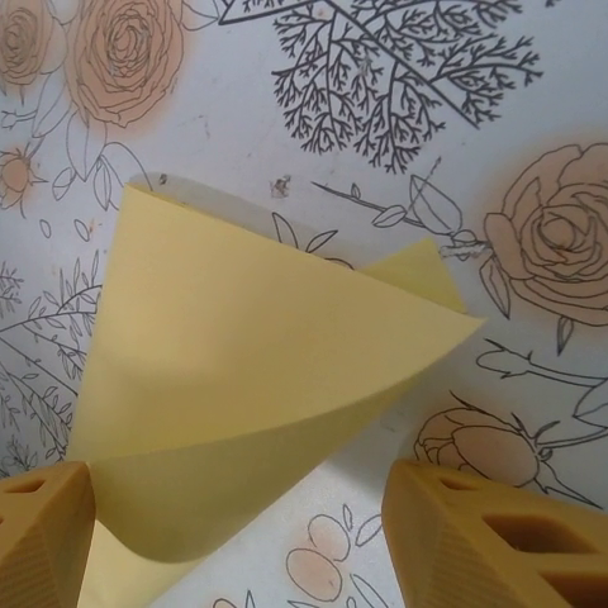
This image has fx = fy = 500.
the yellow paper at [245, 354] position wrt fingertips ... 0.1 cm right; 1.7 cm up; 2.0 cm forward
